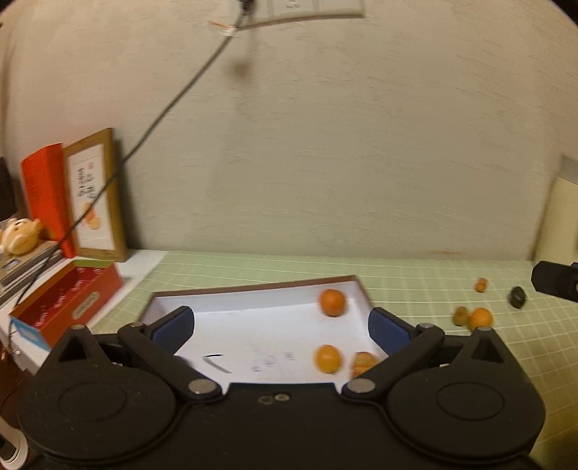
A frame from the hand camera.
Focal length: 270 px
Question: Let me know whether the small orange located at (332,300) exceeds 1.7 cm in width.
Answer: Yes

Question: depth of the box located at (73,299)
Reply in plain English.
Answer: The camera sees the box located at (73,299) at a depth of 36.5 cm.

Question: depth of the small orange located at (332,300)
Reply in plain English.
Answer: From the look of it, the small orange located at (332,300) is 37.5 cm from the camera.

